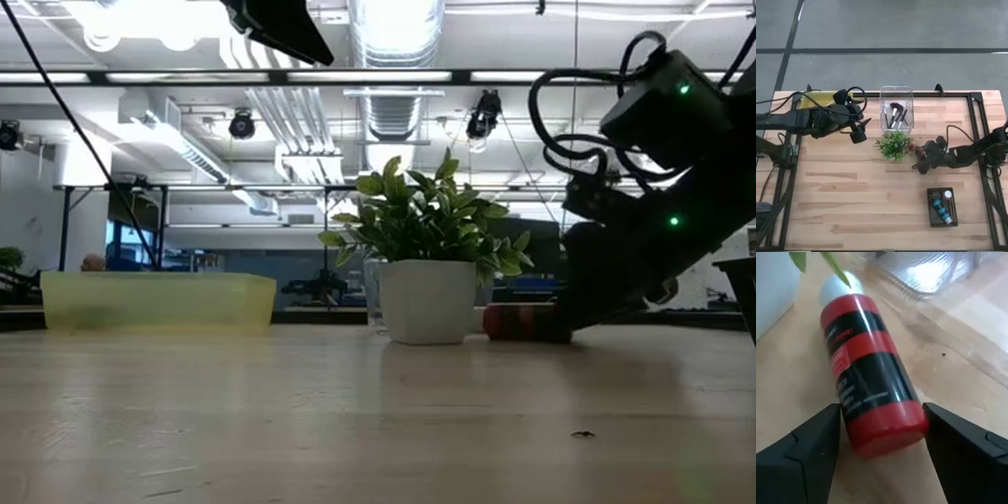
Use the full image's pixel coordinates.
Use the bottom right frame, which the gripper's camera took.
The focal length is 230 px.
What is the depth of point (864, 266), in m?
0.182
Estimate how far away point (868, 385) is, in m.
0.093
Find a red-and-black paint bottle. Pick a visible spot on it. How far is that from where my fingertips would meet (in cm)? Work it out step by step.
Where the fingertips would meet: pixel (886, 415), depth ~ 10.9 cm
Red-and-black paint bottle: pixel (869, 371), depth ~ 9.6 cm
Ahead = object depth - fingertip depth = 9.6 - 10.9 = -1.3 cm
Right of the fingertips ~ -0.8 cm
Down from the fingertips ~ -2.1 cm
Distance = sqrt(ahead**2 + right**2 + down**2) = sqrt((-1.3)**2 + (-0.8)**2 + (-2.1)**2) = 2.6 cm
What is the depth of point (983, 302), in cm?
16.1
